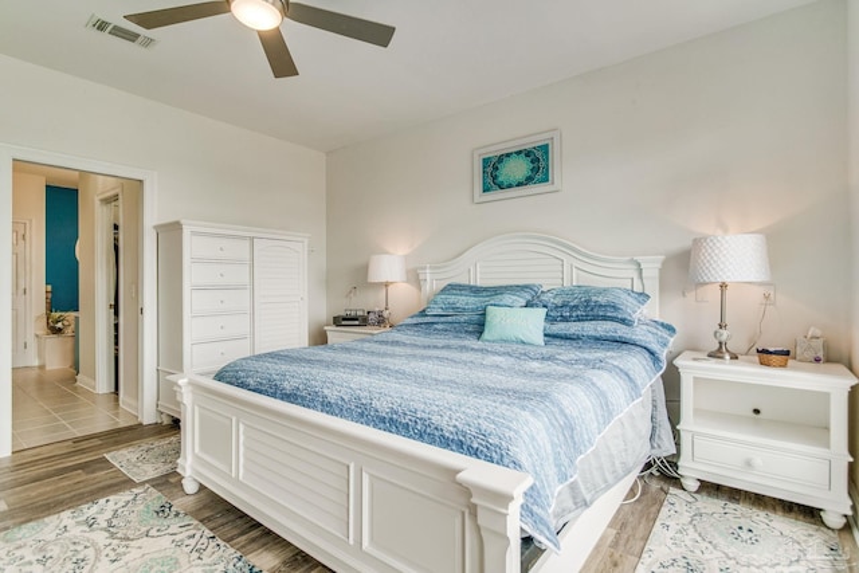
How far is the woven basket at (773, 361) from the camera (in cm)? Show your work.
Edges: (757, 358), (789, 361)
Real size ≈ 15.6 cm
Size in the image = sqrt((789 - 757)^2 + (361 - 358)^2) = 32 px
Focal length ≈ 430 px
Distance from the camera = focal length * real size / size in the image = 430 * 15.6 / 32 = 209.6 cm
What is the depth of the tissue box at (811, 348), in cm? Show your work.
Edges: (795, 349), (824, 349)
Real size ≈ 15.6 cm
Size in the image = 824 - 795 = 29 px
Distance from the camera = focal length * real size / size in the image = 430 * 15.6 / 29 = 231.3 cm
